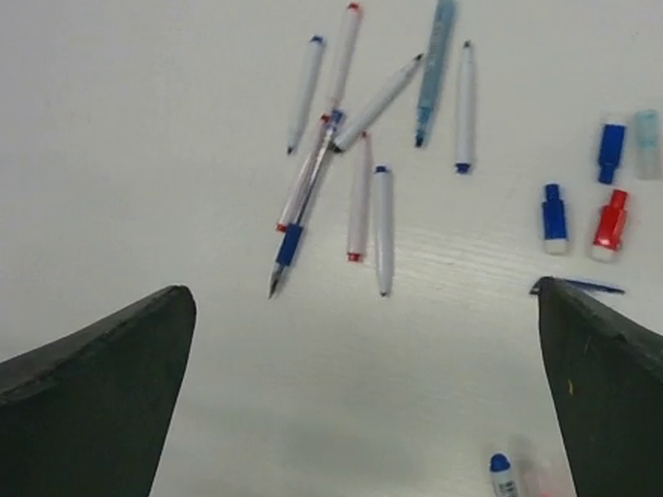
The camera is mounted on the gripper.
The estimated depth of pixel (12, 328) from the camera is 52 centimetres.
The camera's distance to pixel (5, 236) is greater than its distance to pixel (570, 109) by 20 centimetres.
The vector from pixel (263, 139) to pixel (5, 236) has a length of 27 centimetres.
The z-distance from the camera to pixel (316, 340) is 40 centimetres.
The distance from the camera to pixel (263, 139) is 44 centimetres.
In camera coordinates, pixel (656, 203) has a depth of 32 centimetres.
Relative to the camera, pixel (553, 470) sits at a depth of 33 centimetres.
